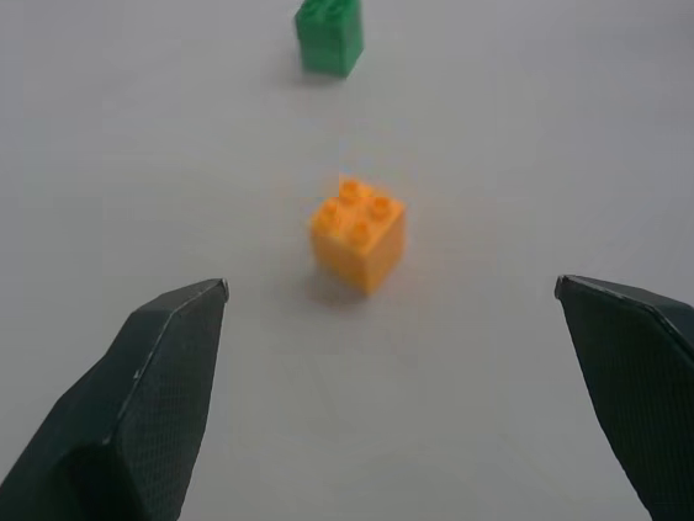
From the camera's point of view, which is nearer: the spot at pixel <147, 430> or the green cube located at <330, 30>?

the spot at pixel <147, 430>

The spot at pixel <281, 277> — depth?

22.2 centimeters

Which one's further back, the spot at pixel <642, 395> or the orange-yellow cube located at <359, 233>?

the orange-yellow cube located at <359, 233>

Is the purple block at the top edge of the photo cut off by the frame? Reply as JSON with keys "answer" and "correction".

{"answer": "yes", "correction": "The block at the top edge is green, not purple."}

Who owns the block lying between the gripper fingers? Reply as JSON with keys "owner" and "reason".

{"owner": null, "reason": "The photo can't show who owns the block."}

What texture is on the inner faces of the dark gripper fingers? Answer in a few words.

A fine grid-like texture

